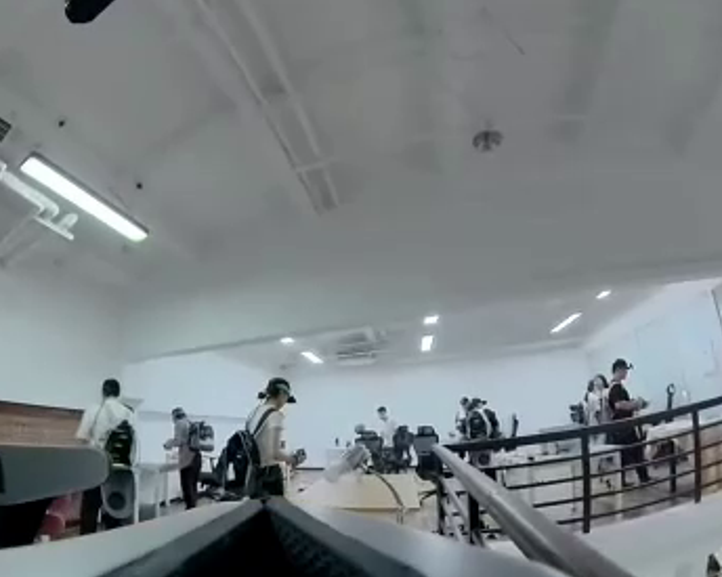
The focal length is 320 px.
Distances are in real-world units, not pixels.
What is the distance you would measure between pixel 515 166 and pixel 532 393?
12.864ft

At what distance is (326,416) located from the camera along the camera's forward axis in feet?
17.308

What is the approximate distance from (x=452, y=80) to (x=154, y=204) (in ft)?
9.452

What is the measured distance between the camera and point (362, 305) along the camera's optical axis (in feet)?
9.788

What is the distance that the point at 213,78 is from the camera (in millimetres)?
1950

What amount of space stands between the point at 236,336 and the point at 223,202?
140.2 cm

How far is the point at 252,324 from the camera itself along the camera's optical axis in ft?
10.019

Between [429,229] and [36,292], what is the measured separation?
413.5 centimetres

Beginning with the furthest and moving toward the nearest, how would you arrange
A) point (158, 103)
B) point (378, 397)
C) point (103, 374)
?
1. point (378, 397)
2. point (103, 374)
3. point (158, 103)

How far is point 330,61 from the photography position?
2.123 meters

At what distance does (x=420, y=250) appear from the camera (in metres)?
3.091

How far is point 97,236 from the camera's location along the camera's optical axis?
2610 millimetres

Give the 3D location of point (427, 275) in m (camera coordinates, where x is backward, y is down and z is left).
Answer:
(-3.013, -0.119, -0.605)

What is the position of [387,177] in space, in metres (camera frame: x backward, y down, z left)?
(-3.238, -1.107, -0.284)

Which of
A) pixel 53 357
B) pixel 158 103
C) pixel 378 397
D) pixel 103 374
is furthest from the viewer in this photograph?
pixel 378 397

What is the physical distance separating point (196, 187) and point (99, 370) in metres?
2.455

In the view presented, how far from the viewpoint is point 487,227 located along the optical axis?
308.2 centimetres

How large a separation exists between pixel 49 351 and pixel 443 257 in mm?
4176

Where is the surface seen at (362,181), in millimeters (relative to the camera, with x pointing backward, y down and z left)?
(-3233, -1072, -35)

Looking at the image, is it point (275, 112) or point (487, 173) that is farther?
point (487, 173)

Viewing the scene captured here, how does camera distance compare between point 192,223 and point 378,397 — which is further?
point 378,397

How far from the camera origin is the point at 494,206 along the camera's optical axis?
313.5cm

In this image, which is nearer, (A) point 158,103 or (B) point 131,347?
(A) point 158,103
